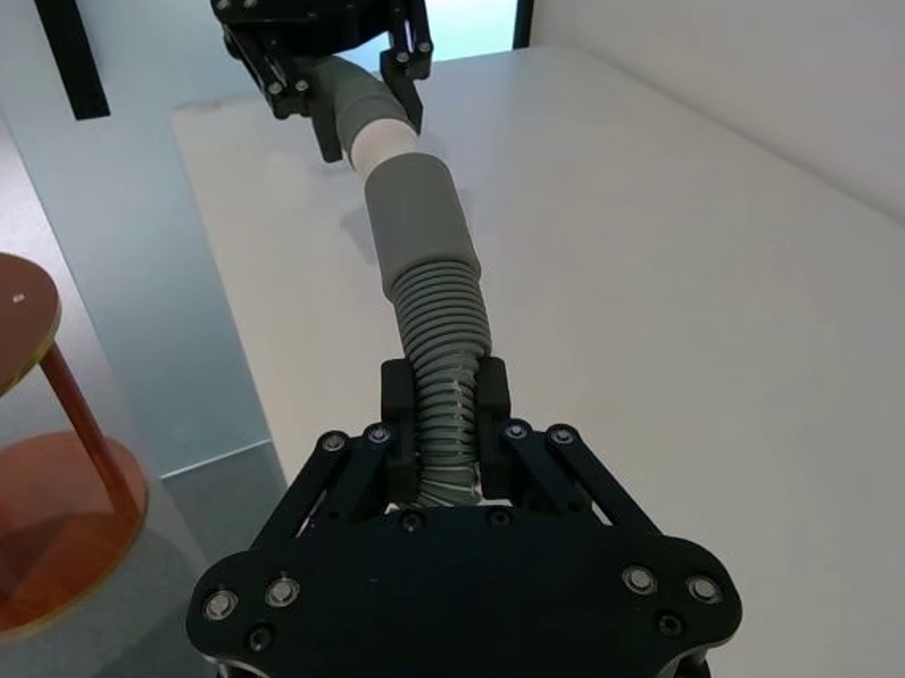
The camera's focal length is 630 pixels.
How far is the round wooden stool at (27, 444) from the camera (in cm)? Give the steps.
Real size ≈ 62.9 cm
Edge pixels: (27, 262), (27, 624)
Size in the image = 624 - 262 = 362 px
Distance from the camera = focal length · real size / size in the image = 630 · 62.9 / 362 = 109.5 cm
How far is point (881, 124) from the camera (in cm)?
52.6
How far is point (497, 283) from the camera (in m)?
0.456
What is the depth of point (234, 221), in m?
0.507
